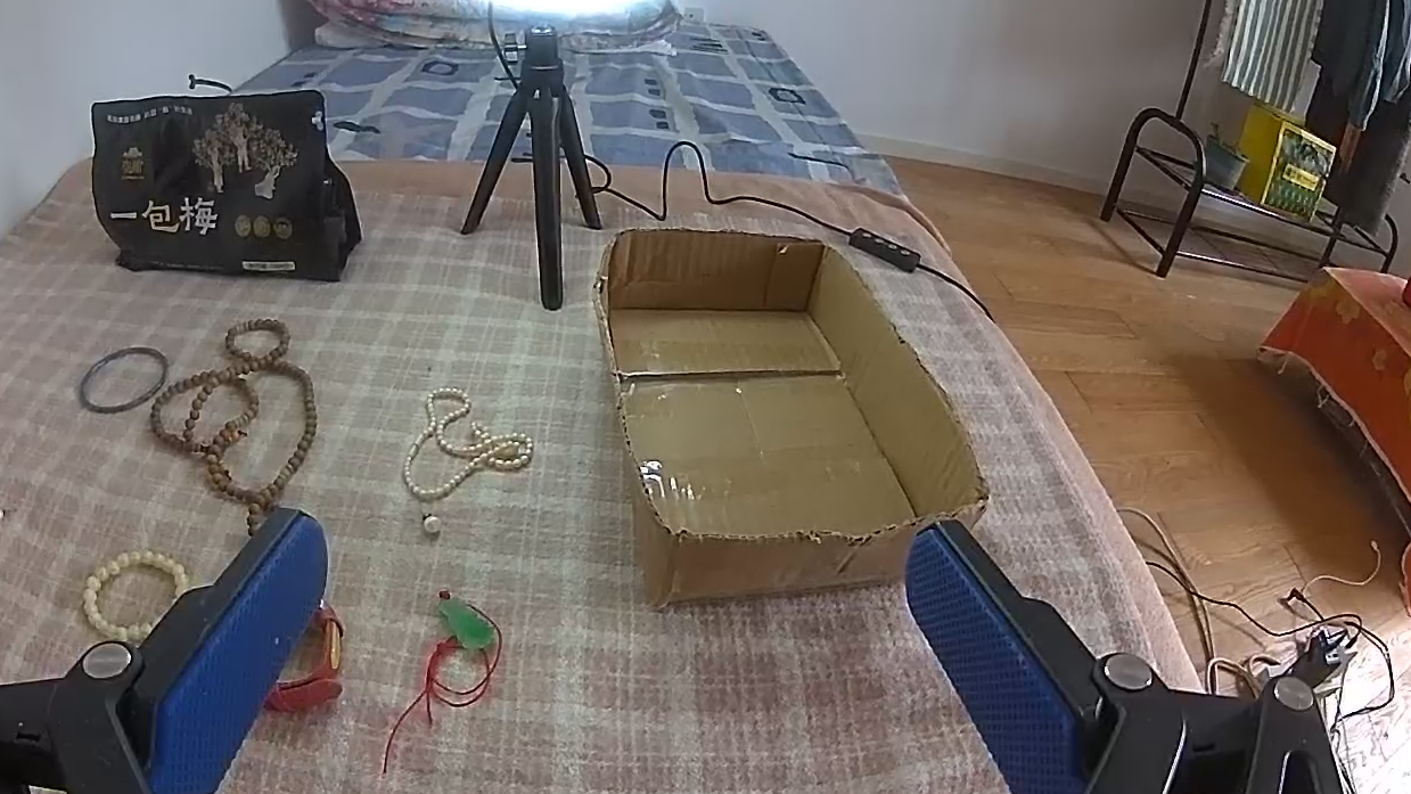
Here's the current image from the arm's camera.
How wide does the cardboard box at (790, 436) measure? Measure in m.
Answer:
That'd be about 0.182 m.
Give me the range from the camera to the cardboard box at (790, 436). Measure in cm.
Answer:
It's 40.5 cm away.
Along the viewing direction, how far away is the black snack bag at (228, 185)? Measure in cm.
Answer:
It's about 48.7 cm away.
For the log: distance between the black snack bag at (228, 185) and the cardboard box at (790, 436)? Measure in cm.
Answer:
Roughly 45.2 cm in a straight line.
